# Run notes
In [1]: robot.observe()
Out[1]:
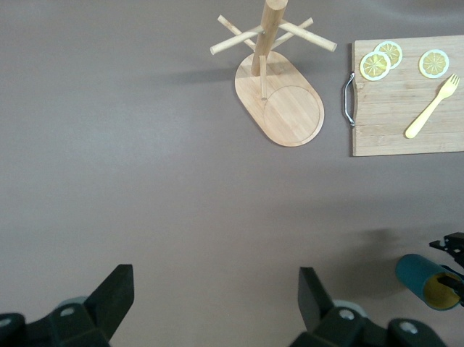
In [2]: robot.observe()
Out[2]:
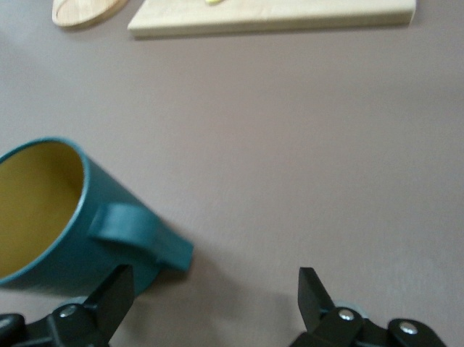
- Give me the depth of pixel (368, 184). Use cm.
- Maybe 19.9 cm.
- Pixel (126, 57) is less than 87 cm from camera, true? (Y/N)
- Y
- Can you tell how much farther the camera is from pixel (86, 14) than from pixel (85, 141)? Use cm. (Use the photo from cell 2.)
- The gap is 13.4 cm.
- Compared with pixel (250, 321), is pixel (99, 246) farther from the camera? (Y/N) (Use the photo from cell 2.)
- N
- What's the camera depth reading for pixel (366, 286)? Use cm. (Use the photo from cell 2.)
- Looks like 16.8 cm.
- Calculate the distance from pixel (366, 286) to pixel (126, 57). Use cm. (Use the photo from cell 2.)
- About 36.2 cm apart.
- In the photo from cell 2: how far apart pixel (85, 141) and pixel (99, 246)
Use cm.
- 19.4 cm
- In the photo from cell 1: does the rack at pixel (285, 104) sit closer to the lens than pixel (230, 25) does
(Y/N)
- N
